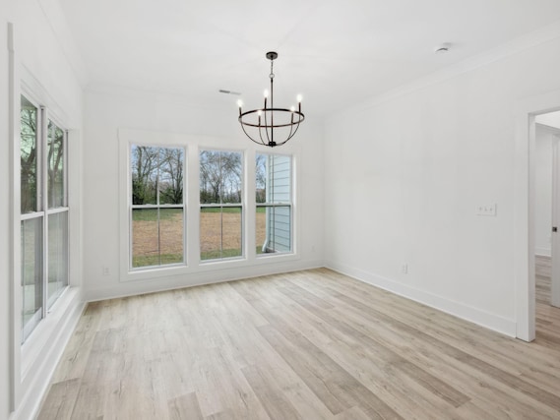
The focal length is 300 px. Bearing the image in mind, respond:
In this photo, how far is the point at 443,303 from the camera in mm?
3628

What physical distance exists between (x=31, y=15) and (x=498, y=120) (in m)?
4.02

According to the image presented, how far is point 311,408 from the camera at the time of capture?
76.3 inches

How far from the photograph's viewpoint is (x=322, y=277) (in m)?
4.96

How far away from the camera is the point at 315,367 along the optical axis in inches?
94.9

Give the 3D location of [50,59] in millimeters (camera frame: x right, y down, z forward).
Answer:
(-1804, -1184, 2270)

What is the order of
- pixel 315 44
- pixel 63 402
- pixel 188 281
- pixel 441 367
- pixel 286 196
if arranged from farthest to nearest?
pixel 286 196
pixel 188 281
pixel 315 44
pixel 441 367
pixel 63 402

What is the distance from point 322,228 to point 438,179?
241cm

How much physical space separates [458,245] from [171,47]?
12.4 feet

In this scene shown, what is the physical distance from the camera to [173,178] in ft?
14.5

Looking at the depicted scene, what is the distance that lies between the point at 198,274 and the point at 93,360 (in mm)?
2133

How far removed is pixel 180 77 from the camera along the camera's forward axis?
363 cm

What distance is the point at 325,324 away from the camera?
3227 millimetres

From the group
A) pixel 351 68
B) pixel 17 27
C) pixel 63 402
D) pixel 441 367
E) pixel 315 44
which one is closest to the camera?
pixel 17 27

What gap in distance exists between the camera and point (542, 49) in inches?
109

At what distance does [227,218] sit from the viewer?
15.9 feet

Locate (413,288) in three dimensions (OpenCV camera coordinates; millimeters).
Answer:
(1760, 1038, 3989)

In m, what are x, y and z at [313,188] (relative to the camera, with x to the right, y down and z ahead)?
(0.62, -0.41, 5.57)

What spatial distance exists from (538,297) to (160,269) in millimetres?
5165

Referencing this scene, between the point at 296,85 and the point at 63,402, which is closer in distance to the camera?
the point at 63,402

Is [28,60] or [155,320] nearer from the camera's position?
[28,60]

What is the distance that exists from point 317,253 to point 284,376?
3.46m

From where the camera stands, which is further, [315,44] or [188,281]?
[188,281]
